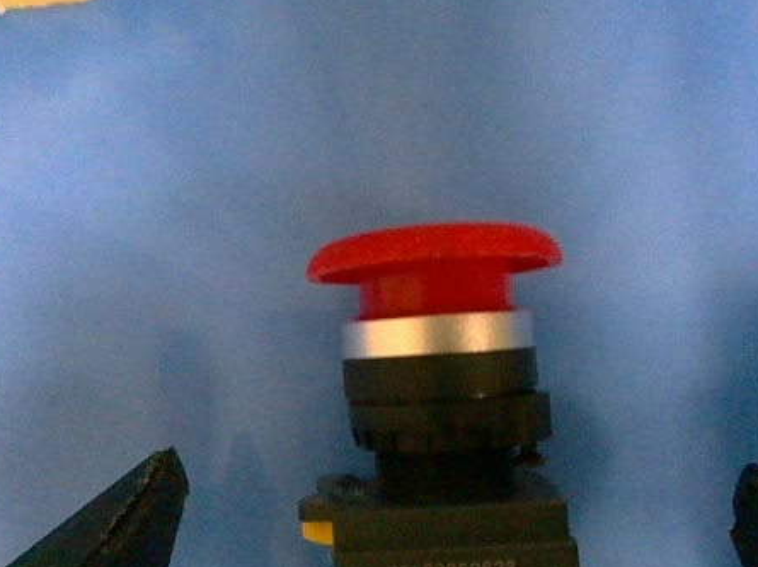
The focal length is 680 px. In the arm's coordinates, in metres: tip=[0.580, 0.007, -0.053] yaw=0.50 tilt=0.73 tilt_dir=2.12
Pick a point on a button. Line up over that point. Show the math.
Button: at (436, 324)
Spot straight below the gripper: (445, 457)
Offset right in the image ≈ -0.002 m
Offset up in the image ≈ 0.017 m
Image right, in the arm's axes = (cos(yaw), sin(yaw)) = (cos(0.50), sin(0.50)) = (0.878, 0.479)
Image up, in the arm's axes = (-sin(yaw), cos(yaw)) = (-0.479, 0.878)
Move = offset right × image right + offset up × image up = -0.002 × (0.878, 0.479) + 0.017 × (-0.479, 0.878) = (-0.010, 0.014) m
Goal = tip + move = (0.580, 0.007) + (-0.010, 0.014) = (0.570, 0.021) m
Length of the move = √((-0.010)² + 0.014²) = 0.017 m
Lined up already (within 0.02 m)? 0.017 < 0.02, so yes
